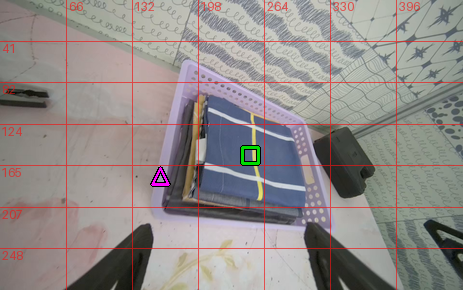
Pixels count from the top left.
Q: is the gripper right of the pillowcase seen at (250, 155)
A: No
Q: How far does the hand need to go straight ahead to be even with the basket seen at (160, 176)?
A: 8.8 cm from the fingertips.
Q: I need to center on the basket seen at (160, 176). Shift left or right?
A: It's left for the basket seen at (160, 176).
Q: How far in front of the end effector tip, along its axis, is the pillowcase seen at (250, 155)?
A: 20.0 cm more.
